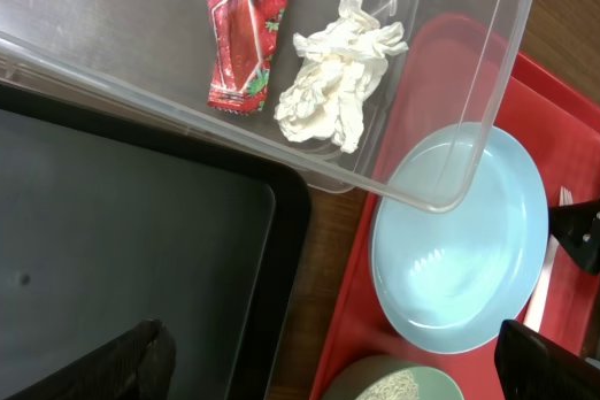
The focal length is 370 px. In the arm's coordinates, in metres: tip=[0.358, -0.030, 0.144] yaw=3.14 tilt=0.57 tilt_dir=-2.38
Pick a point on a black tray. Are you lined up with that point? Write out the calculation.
Black tray: pixel (136, 224)
Spot straight below the gripper: (230, 243)
Error right in the picture ≈ -0.053 m
Error up in the picture ≈ 0.015 m
Picture right, in the arm's axes = (cos(yaw), sin(yaw)) = (cos(3.14), sin(3.14)) = (-1.000, 0.002)
Picture up, in the arm's axes = (-sin(yaw), cos(yaw)) = (-0.002, -1.000)
Move = error right * picture right + error up * picture up = -0.053 * (-1.000, 0.002) + 0.015 * (-0.002, -1.000) = (0.053, -0.015) m
Goal = tip + move = (0.358, -0.030) + (0.053, -0.015) = (0.411, -0.045) m
Distance to move = sqrt(0.053^2 + (-0.015)^2) = 0.055 m
Lined up (within 0.02 m)? 0.055 >= 0.02, so no
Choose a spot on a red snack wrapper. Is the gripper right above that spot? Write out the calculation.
Red snack wrapper: pixel (246, 18)
Spot straight below the gripper: (230, 243)
Error right in the picture ≈ 0.006 m
Error up in the picture ≈ 0.130 m
Picture right, in the arm's axes = (cos(yaw), sin(yaw)) = (cos(3.14), sin(3.14)) = (-1.000, 0.002)
Picture up, in the arm's axes = (-sin(yaw), cos(yaw)) = (-0.002, -1.000)
Move = error right * picture right + error up * picture up = 0.006 * (-1.000, 0.002) + 0.130 * (-0.002, -1.000) = (-0.006, -0.130) m
Goal = tip + move = (0.358, -0.030) + (-0.006, -0.130) = (0.352, -0.160) m
Distance to move = sqrt((-0.006)^2 + (-0.130)^2) = 0.130 m
Lined up (within 0.02 m)? 0.130 >= 0.02, so no
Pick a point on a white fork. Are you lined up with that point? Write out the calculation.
White fork: pixel (535, 312)
Spot straight below the gripper: (230, 243)
Error right in the picture ≈ 0.288 m
Error up in the picture ≈ -0.087 m
Picture right, in the arm's axes = (cos(yaw), sin(yaw)) = (cos(3.14), sin(3.14)) = (-1.000, 0.002)
Picture up, in the arm's axes = (-sin(yaw), cos(yaw)) = (-0.002, -1.000)
Move = error right * picture right + error up * picture up = 0.288 * (-1.000, 0.002) + (-0.087) * (-0.002, -1.000) = (-0.288, 0.088) m
Goal = tip + move = (0.358, -0.030) + (-0.288, 0.088) = (0.070, 0.058) m
Distance to move = sqrt((-0.288)^2 + 0.088^2) = 0.301 m
Lined up (within 0.02 m)? 0.301 >= 0.02, so no
